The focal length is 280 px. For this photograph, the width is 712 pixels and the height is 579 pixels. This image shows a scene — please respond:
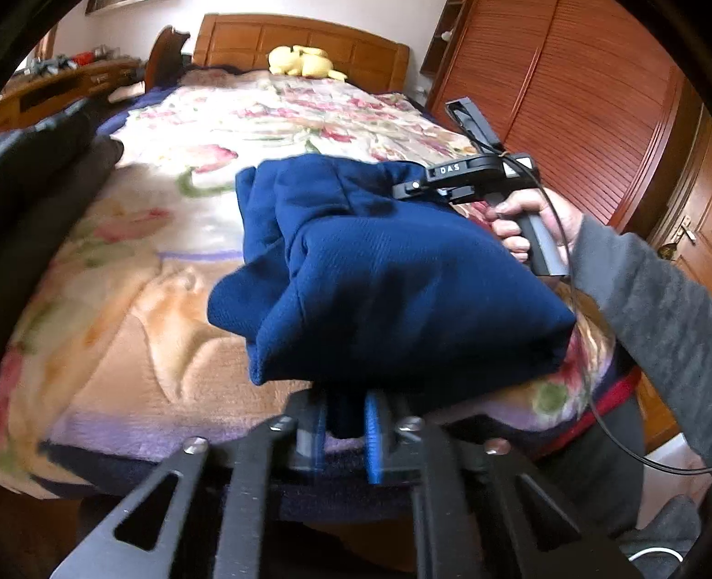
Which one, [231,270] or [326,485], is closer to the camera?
[326,485]

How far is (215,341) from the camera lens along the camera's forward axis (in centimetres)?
12.6

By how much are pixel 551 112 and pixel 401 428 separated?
1280mm

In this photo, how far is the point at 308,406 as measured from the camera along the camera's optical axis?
84 mm

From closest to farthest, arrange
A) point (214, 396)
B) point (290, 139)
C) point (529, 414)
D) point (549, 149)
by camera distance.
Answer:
point (214, 396), point (529, 414), point (290, 139), point (549, 149)

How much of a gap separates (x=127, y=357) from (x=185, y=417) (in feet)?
0.144

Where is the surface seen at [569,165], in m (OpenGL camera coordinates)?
(0.791, 0.467, -0.747)

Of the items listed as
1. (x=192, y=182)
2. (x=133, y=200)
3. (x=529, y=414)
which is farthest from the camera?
(x=192, y=182)

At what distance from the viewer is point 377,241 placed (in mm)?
83

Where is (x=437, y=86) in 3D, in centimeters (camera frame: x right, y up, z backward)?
(51.0, 125.0, -135.8)

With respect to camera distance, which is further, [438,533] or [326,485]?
[326,485]

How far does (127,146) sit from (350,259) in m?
0.538

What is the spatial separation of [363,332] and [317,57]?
5.533 feet

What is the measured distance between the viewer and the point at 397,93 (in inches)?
56.35

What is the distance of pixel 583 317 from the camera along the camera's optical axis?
302 mm

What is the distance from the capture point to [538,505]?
41 mm

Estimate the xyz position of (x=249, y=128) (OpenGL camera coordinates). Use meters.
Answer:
(-0.210, 0.327, -0.475)

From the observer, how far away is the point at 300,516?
3.60 inches

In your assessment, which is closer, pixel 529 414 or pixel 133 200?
pixel 529 414

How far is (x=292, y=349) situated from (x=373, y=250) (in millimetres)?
38

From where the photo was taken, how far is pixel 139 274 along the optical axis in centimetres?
15.3

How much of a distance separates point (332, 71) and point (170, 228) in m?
1.550

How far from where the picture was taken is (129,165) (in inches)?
11.07
